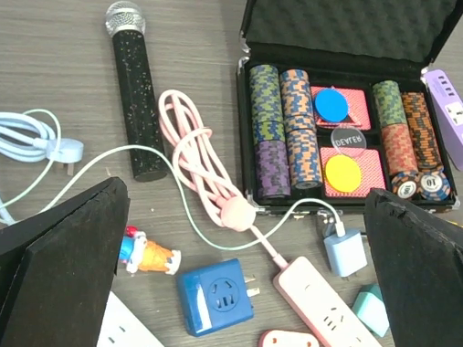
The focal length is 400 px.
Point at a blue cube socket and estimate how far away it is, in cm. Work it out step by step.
Position in the image: (215, 302)
Edge pixels: (182, 307), (246, 289)
Apparent span = sqrt((246 - 182)^2 + (307 - 289)^2) = 66 px
Physical span: about 6.4 cm
Distance from the camera = focal length * physical span / apparent span = 400 * 6.4 / 66 = 38.8 cm
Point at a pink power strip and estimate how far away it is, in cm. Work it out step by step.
Position in the image: (318, 304)
Edge pixels: (315, 334), (348, 306)
Apparent span = sqrt((348 - 315)^2 + (334 - 306)^2) = 43 px
Physical span: about 4.8 cm
Distance from the camera = focal length * physical span / apparent span = 400 * 4.8 / 43 = 44.7 cm
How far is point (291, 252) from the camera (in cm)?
47.7
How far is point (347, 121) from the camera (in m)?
0.55
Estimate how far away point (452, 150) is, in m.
0.60
